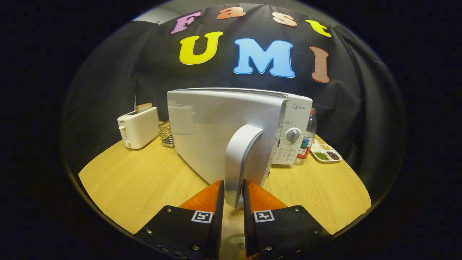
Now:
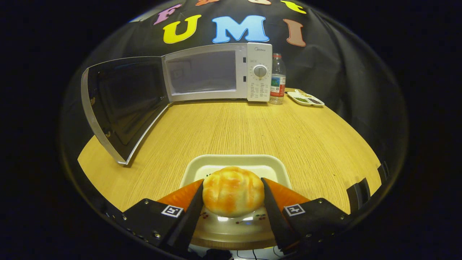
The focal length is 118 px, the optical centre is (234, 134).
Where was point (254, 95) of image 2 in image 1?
[280, 159]
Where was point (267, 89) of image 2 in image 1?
[294, 153]
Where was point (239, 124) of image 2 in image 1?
hidden
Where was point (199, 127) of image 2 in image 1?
hidden
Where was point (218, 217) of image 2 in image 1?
out of view
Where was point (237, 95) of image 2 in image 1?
hidden
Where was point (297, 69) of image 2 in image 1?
[318, 112]
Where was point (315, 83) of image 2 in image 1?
[332, 127]
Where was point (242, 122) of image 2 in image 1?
hidden
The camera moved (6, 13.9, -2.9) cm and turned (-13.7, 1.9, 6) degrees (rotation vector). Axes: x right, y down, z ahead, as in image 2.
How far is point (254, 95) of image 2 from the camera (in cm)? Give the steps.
In image 1: (280, 159)
Lens distortion: too large to triangulate
Depth by eye ≈ 37.5 cm
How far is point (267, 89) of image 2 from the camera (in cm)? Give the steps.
In image 1: (294, 153)
Lens distortion: too large to triangulate
Depth by eye ≈ 35.4 cm
